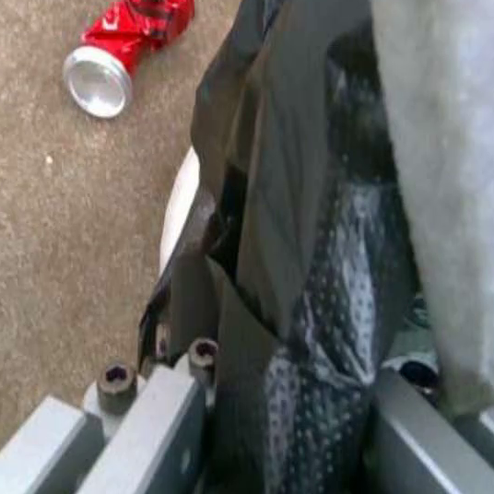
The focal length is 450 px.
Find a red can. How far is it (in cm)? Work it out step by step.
Pixel: (129, 29)
Edges: (104, 13), (154, 52)
Apparent size = √((154 − 104)² + (52 − 13)²) = 63 px
Real size ≈ 5.0 cm
Depth = focal length × real size / apparent size = 450 × 5.0 / 63 = 35.7 cm
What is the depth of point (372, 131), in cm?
6.7
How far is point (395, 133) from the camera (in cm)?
6.6
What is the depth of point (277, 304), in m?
0.072
